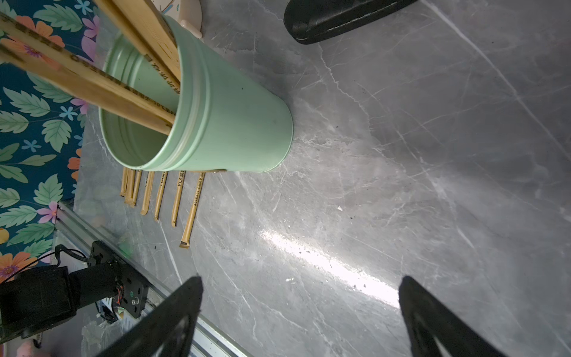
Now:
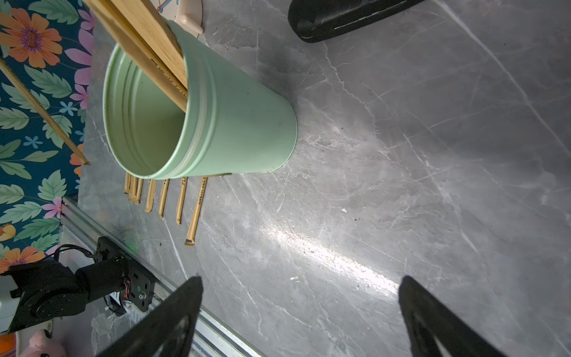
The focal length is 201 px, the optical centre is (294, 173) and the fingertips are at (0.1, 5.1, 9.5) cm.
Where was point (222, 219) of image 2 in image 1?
[218, 220]
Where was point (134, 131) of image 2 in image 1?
[129, 124]
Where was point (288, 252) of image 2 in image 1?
[284, 252]
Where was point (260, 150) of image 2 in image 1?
[257, 148]
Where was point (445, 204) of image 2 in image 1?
[440, 200]
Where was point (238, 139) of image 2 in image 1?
[233, 132]
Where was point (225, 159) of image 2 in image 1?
[221, 154]
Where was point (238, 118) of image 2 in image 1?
[232, 112]
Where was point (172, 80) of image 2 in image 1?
[167, 76]
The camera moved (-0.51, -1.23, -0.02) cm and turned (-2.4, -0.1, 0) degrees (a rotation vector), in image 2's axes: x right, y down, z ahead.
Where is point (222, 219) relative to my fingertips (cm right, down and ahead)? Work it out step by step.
In image 1: (218, 220)
Lens distortion: small
Without the rotation = (218, 220) rotated by (2.4, 0.1, 0) degrees = (219, 211)
Shift in y = 211 - 219 = -8 px, too small to triangulate
Depth by eye ≈ 31.7 cm
Right of the camera ≈ -11.3 cm
Down from the camera ≈ 6.8 cm
From the fingertips = (right, down, depth) - fingertips = (-11.3, 6.8, 31.7) - (0.1, 5.1, 9.5) = (-11.4, 1.7, 22.2) cm
Between the fingers? no
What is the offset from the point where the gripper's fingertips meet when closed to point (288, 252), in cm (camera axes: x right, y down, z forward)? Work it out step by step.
In image 1: (284, 252)
Lens distortion: small, but non-square pixels can throw off triangulation
Depth by eye ≈ 27.1 cm
Right of the camera ≈ -0.7 cm
Down from the camera ≈ 9.9 cm
From the fingertips = (right, down, depth) - fingertips = (-0.7, 9.9, 27.1) - (0.1, 5.1, 9.5) = (-0.8, 4.8, 17.6) cm
Between the fingers? no
